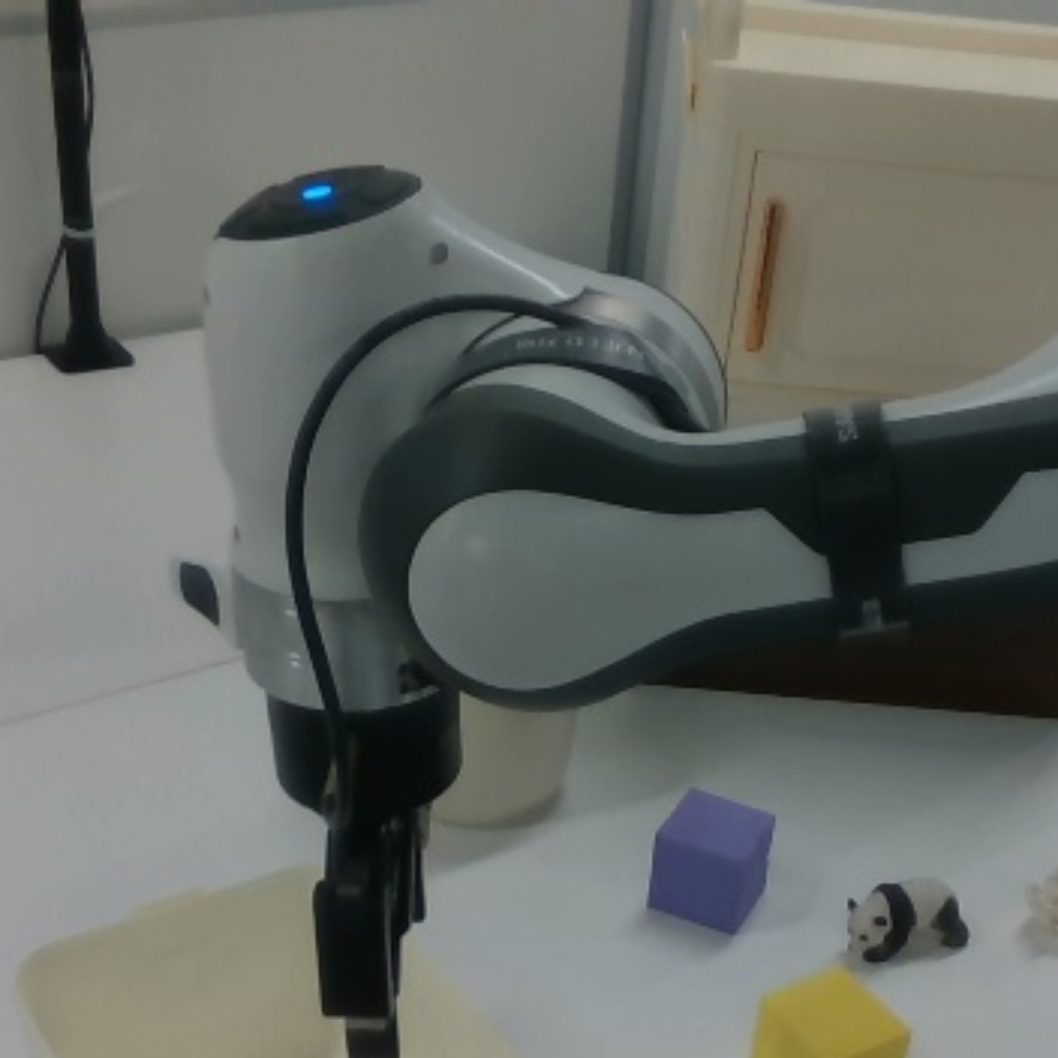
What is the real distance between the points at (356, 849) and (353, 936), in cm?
3.6
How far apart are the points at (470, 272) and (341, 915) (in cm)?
24.4
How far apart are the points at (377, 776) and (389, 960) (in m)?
0.08
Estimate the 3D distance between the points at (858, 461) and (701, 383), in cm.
11.0
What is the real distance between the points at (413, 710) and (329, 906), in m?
0.08
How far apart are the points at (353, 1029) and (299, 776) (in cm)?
11.0
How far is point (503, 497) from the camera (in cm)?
51.7
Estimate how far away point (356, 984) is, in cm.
71.9
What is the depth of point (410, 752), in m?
0.69
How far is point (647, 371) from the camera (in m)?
0.58
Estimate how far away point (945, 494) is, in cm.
51.3
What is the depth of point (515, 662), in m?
0.54
